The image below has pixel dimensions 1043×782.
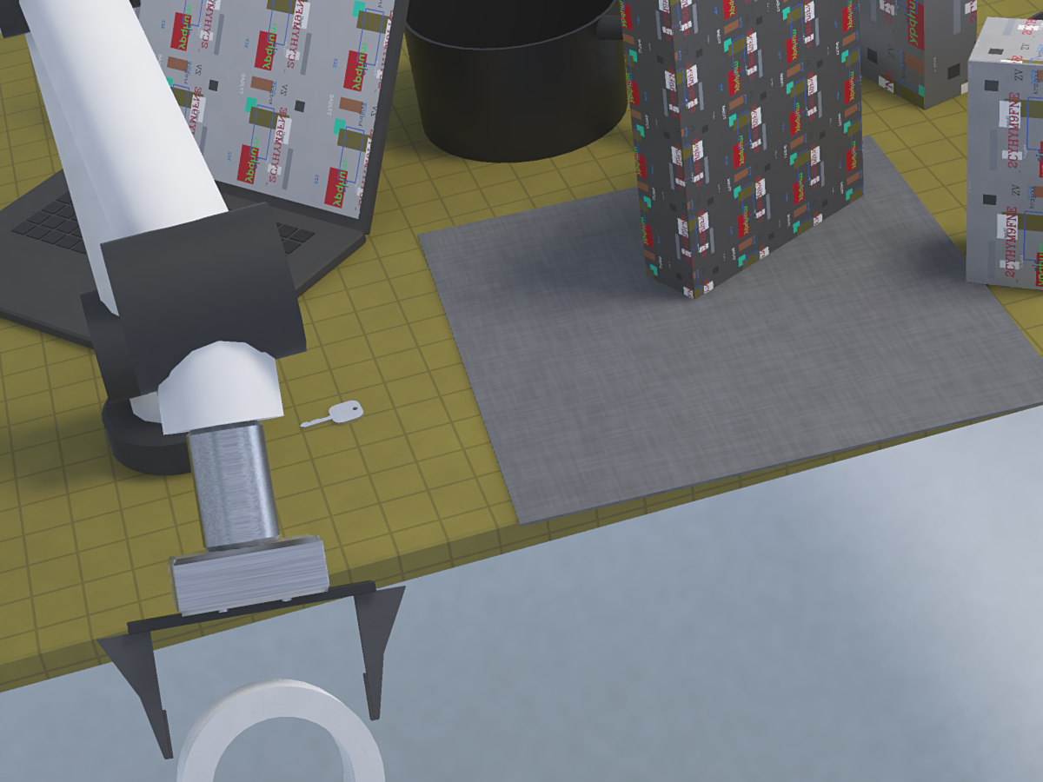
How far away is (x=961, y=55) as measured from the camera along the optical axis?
1.848m

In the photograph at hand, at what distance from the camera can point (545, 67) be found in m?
1.814

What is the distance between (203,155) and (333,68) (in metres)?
0.165

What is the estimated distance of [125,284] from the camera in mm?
1080

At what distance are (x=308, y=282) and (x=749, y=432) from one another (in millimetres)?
428

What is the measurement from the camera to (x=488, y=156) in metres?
1.871

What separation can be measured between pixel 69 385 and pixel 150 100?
51.0cm

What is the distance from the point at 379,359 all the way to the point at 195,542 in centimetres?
24.0

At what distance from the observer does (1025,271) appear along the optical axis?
63.08 inches

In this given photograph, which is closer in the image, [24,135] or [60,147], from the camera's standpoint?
[60,147]

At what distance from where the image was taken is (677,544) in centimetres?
278.4

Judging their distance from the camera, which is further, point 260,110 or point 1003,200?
point 260,110

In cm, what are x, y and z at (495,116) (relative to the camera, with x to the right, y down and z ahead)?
(-2.3, -24.3, 184.2)

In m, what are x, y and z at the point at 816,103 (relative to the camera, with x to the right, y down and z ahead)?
(0.236, -0.229, 1.659)

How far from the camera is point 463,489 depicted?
4.910 ft

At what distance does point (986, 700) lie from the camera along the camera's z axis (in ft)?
8.158

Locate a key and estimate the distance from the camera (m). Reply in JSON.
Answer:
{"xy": [339, 415], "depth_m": 1.582}

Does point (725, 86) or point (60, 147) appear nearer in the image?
point (60, 147)
